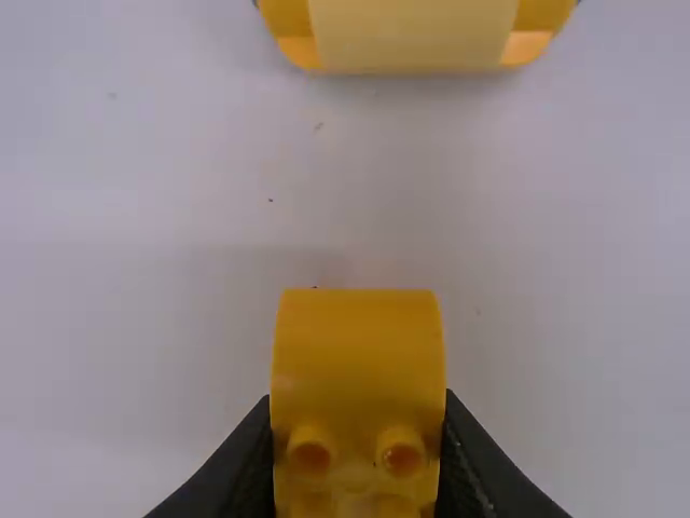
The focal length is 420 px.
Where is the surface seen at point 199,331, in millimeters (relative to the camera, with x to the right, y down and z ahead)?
(-46, 20, 125)

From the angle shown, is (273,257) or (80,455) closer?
(273,257)

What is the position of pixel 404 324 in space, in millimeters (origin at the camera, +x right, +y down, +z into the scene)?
(10, 12, 81)

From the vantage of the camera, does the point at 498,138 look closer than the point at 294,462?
No

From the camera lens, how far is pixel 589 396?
11.6cm

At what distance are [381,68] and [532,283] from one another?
65mm

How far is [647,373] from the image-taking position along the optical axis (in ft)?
0.369

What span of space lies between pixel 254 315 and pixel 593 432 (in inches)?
4.05

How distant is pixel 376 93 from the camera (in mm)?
100

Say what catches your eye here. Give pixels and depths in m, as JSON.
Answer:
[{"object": "yellow block", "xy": [362, 351], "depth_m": 0.077}]

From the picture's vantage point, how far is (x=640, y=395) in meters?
0.115

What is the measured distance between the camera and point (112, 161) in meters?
0.113

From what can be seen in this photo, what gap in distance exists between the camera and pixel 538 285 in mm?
109

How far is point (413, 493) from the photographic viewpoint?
77 mm

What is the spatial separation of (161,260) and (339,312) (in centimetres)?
6.5

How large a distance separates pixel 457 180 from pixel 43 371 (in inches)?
5.65

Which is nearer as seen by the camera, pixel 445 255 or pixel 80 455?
pixel 445 255

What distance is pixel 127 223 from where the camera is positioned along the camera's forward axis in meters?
0.118
